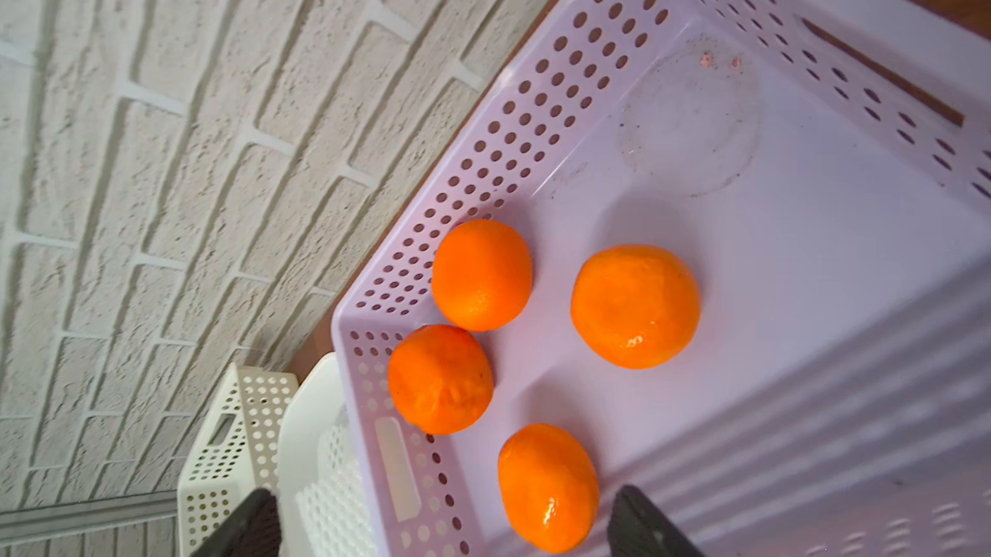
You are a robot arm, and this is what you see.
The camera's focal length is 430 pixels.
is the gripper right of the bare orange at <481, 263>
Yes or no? no
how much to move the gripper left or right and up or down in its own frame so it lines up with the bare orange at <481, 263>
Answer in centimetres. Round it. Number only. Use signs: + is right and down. 2, 4
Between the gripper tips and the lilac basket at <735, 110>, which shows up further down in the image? the gripper tips
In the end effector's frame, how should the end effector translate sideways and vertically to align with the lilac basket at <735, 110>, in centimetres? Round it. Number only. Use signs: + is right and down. 16, -5
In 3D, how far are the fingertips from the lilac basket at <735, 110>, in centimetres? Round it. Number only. 25
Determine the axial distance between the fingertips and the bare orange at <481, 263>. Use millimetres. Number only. 198
